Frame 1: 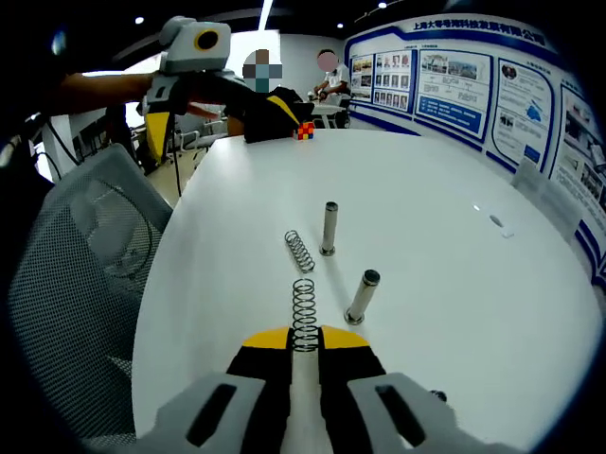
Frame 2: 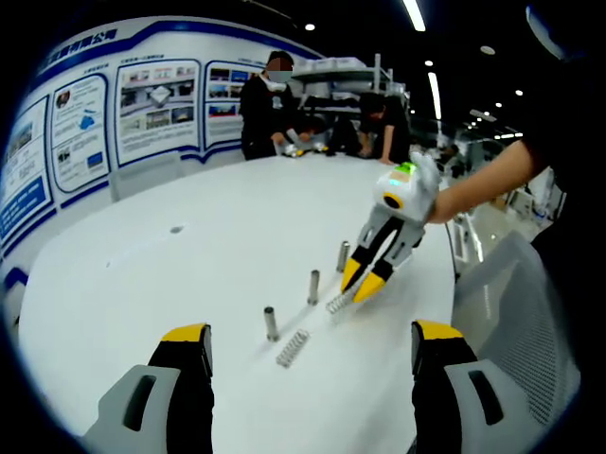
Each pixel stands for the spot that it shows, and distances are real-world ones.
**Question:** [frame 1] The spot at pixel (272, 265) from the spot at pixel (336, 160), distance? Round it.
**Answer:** Approx. 13 inches

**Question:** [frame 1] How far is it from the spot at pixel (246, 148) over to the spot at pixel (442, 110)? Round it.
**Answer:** Approx. 98 inches

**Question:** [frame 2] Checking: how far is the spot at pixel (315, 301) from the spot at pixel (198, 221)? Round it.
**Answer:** Approx. 15 inches

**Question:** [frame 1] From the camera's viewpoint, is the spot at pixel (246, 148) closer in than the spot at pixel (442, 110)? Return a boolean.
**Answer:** True

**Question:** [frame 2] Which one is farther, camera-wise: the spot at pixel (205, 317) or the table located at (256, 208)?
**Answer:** The table located at (256, 208)

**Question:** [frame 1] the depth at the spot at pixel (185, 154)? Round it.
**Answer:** Approx. 123 inches

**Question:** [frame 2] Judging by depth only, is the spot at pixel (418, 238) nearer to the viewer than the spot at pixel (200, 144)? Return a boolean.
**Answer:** True

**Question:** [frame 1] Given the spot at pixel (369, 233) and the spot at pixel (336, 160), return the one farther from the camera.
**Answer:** The spot at pixel (336, 160)

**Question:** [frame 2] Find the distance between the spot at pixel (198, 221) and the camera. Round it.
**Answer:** Approx. 19 inches

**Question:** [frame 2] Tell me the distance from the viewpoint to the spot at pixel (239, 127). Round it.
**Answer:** Approx. 85 inches

